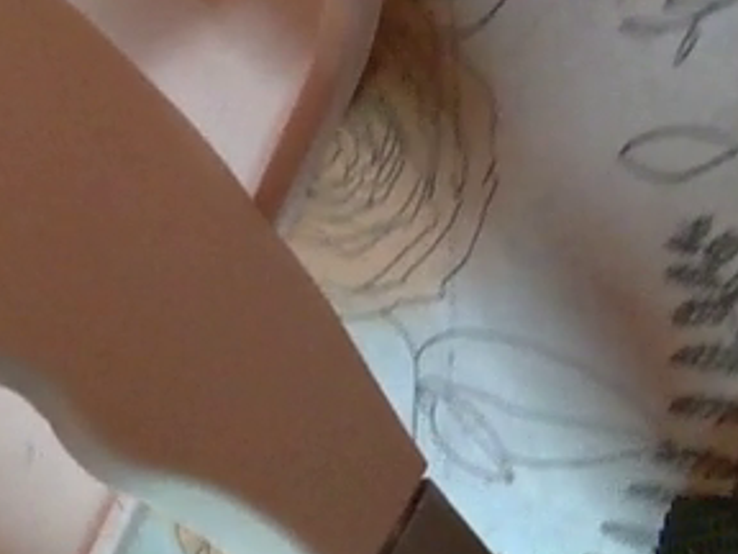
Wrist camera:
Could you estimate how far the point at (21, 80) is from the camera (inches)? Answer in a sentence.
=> From where the picture was taken, the point at (21, 80) is about 2.6 inches away.
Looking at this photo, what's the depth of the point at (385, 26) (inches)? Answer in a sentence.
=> The distance between the camera and the point at (385, 26) comes out to 3.9 inches.
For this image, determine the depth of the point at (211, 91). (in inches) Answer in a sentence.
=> The estimated depth of the point at (211, 91) from the camera is 4.2 inches.
